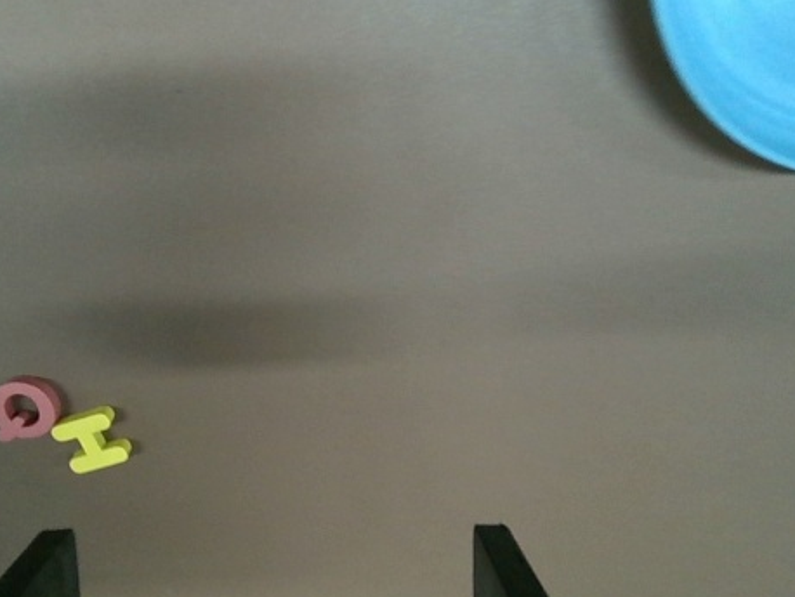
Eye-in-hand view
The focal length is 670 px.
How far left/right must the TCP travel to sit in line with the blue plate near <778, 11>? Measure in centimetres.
right 18.8 cm
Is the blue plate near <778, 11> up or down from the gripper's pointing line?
up
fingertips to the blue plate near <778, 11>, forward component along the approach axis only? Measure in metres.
0.109 m
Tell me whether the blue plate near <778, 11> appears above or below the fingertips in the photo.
above
